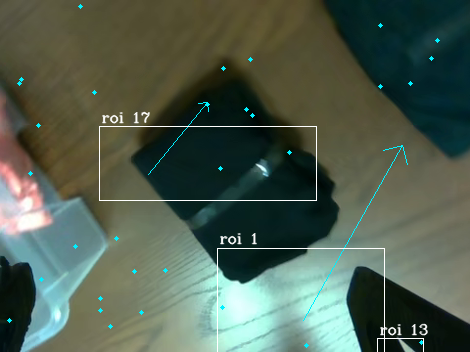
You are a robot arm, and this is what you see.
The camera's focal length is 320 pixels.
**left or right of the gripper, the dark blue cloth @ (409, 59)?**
Right, as far as I can tell.

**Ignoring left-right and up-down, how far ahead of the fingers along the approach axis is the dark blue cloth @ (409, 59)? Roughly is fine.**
Roughly 8 inches.

